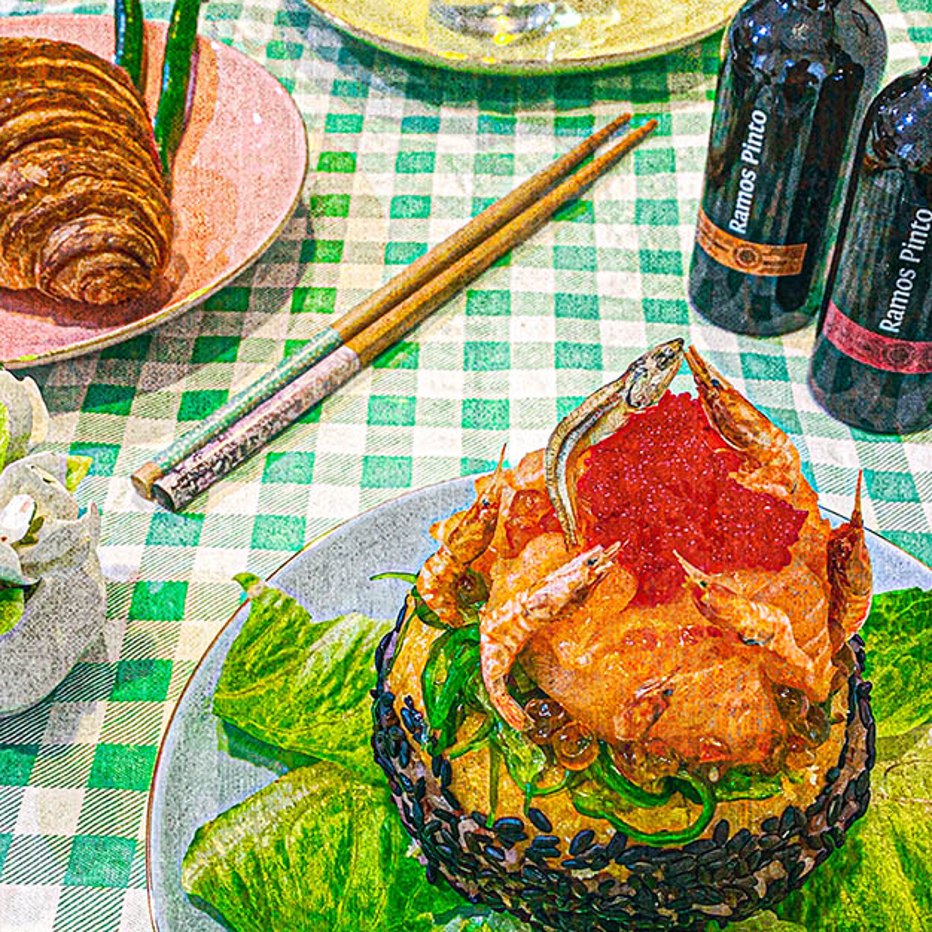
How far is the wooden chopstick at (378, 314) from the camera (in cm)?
58.7
